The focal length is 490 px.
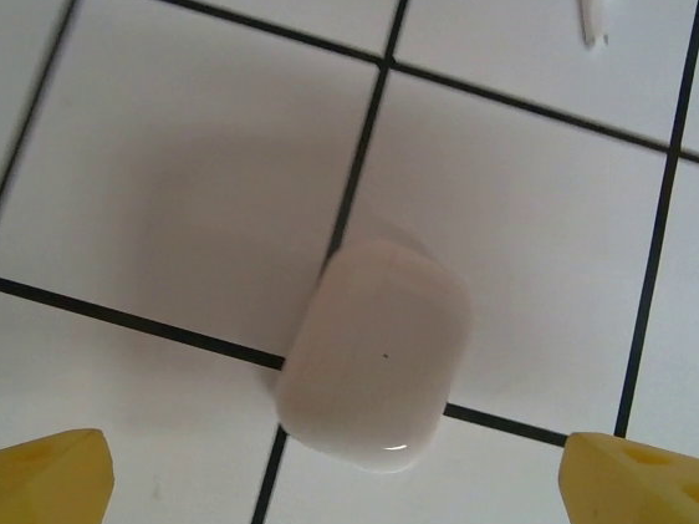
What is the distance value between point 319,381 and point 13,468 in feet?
0.271

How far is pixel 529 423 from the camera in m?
0.149

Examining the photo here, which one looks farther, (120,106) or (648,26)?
(648,26)

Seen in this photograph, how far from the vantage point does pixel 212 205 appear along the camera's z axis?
0.484 ft

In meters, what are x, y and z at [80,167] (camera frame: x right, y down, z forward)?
(-0.081, -0.028, 0.145)

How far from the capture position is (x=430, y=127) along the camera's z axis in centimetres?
15.9

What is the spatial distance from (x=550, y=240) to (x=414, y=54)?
0.074 m

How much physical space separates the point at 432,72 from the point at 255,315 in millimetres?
96

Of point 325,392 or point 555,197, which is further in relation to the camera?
point 555,197

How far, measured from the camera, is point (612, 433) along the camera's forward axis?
0.151 meters

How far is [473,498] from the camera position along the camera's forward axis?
144 millimetres

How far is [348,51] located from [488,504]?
146 millimetres

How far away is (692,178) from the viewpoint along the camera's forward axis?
0.546 feet

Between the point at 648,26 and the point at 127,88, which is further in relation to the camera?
the point at 648,26

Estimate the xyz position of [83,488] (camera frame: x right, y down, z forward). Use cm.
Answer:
(-4.2, 3.6, 7.4)

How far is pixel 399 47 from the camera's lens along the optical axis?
0.529 feet

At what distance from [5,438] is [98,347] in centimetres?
3.5

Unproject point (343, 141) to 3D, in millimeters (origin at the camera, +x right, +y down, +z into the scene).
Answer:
(-2, -38, 155)

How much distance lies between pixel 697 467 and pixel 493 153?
4.27 inches

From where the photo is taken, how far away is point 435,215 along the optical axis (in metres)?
0.155

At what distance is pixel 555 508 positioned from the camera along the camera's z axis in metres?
0.146
